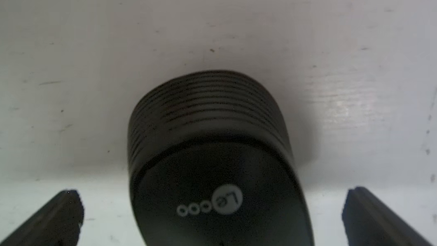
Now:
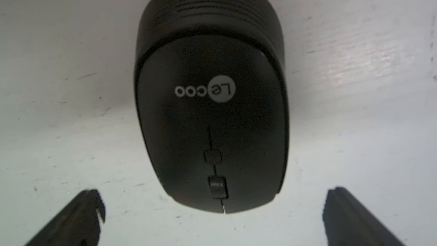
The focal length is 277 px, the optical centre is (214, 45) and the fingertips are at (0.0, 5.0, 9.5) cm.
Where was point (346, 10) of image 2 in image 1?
[352, 65]
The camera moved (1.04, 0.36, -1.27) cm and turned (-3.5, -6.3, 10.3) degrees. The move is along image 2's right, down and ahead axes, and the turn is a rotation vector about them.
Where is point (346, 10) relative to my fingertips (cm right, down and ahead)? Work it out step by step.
Same point in image 1: (352, 65)
Lens distortion: small
Without the rotation = (352, 65) rotated by (3.5, 6.3, -10.3) degrees = (392, 19)
Parallax in x = 392 - 346 = 46 px
Pixels from centre = 392 - 214 = 178 px
Depth = (focal length * move right - pixels from centre * move ahead) / parallax = (277 * 1.04 - 178 * (-1.27)) / 46 = (288.08 - (-226.06)) / 46 = 514.14 / 46 = 11.2 cm
Right of the camera = (x - centre x) * depth / focal length = (346 - 214) * 11.2 / 277 = 5.3 cm
Down from the camera = (y - centre y) * depth / focal length = (10 - 45) * 11.2 / 277 = -1.4 cm
Offset = (right, down, depth) - fingertips = (5.3, -1.4, 11.2) - (0.0, 5.0, 9.5) = (5.3, -6.4, 1.7) cm
If I closed now, would that point be between the fingertips? no
